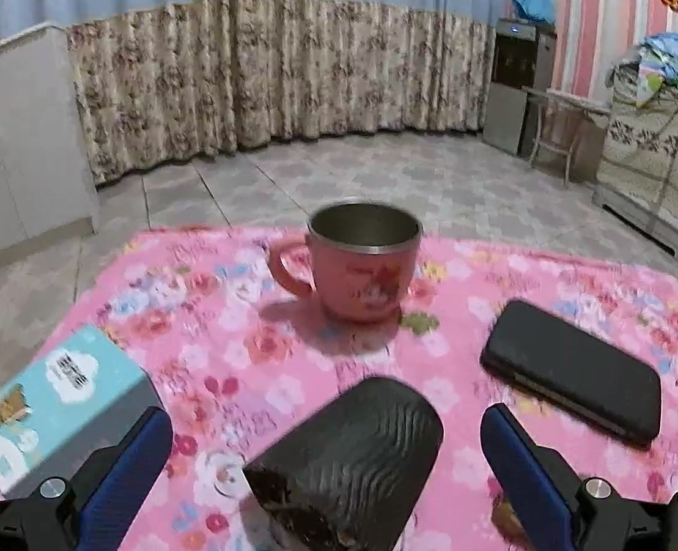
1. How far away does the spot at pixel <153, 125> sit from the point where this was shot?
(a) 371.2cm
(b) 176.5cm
(b) 176.5cm
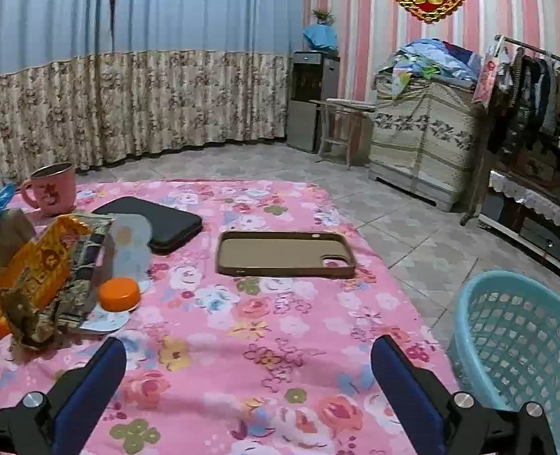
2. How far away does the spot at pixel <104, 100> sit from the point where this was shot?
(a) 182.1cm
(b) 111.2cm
(a) 182.1cm
